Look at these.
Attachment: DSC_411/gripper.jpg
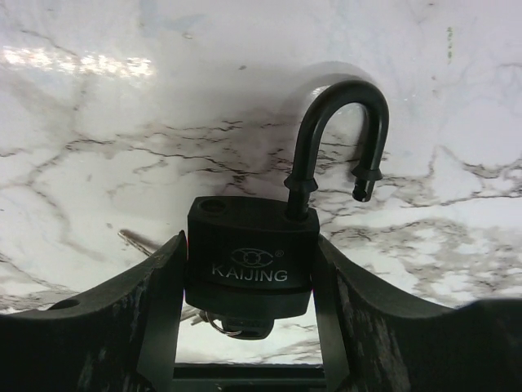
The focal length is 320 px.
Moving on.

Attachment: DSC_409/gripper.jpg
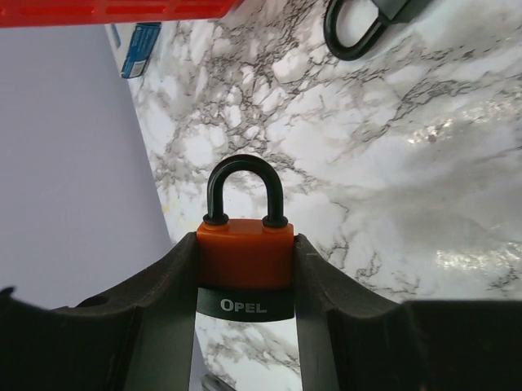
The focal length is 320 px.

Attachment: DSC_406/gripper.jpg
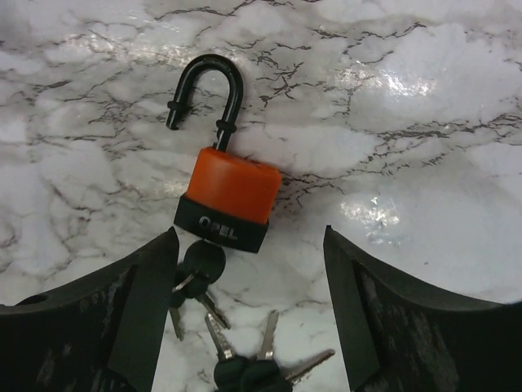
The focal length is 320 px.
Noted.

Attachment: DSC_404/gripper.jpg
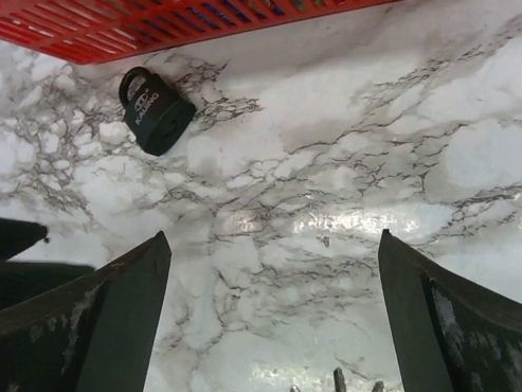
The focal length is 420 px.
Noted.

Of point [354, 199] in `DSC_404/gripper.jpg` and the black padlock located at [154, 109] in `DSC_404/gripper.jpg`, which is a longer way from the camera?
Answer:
The black padlock located at [154, 109] in `DSC_404/gripper.jpg`.
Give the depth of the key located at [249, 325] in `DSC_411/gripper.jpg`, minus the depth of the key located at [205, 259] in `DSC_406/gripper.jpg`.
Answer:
-25 millimeters.
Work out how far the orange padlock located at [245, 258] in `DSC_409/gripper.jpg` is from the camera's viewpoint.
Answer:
132 millimeters.
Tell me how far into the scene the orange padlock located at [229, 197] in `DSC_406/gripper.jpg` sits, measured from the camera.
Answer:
152 millimeters.
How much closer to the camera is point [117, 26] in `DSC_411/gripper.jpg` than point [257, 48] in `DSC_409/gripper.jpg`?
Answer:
165 millimeters.
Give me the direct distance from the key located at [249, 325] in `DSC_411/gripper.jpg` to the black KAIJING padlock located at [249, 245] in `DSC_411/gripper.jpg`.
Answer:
44 millimeters.
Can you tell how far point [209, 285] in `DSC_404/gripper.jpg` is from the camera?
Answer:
332 millimeters.
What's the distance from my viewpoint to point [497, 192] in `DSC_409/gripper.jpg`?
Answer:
154 millimeters.
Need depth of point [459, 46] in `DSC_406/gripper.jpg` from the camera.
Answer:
145 millimeters.
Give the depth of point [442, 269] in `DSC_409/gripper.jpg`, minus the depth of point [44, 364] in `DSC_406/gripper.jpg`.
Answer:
123 millimeters.
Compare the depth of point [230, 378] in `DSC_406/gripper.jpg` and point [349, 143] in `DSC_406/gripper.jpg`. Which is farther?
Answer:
Point [230, 378] in `DSC_406/gripper.jpg`.
